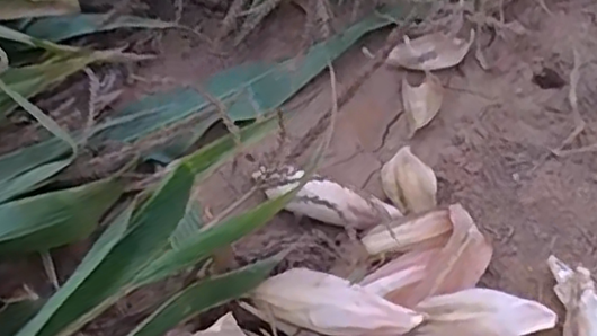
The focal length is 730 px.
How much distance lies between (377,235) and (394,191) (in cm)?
14.0

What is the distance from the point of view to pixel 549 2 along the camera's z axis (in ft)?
4.418

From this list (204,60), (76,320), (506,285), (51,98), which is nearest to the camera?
(76,320)

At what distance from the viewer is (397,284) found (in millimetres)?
868

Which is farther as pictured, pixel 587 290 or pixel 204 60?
pixel 204 60

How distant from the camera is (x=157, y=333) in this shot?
85.8 cm

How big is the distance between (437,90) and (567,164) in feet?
0.833

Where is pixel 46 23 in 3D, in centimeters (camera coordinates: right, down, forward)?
(-39.4, -22.6, 116.8)

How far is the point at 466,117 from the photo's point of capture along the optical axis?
114.2 centimetres

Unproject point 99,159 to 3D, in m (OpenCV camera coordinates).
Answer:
(-0.254, -0.010, 0.945)

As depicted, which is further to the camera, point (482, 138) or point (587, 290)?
point (482, 138)

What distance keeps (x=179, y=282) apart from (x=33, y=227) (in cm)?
19.1

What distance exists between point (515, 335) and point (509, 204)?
0.231 metres

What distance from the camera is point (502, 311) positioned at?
0.821 metres

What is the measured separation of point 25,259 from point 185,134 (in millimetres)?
266

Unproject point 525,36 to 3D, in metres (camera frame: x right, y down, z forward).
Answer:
(0.392, -0.226, 1.248)

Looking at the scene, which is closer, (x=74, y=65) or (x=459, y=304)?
(x=459, y=304)

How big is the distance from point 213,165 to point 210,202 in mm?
42

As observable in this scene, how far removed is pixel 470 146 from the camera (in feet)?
3.586

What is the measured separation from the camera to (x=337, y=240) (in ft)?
3.279

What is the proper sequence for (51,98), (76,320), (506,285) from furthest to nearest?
(51,98)
(506,285)
(76,320)

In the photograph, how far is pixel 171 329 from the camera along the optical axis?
0.875 metres

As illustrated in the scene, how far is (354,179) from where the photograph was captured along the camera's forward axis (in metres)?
1.095
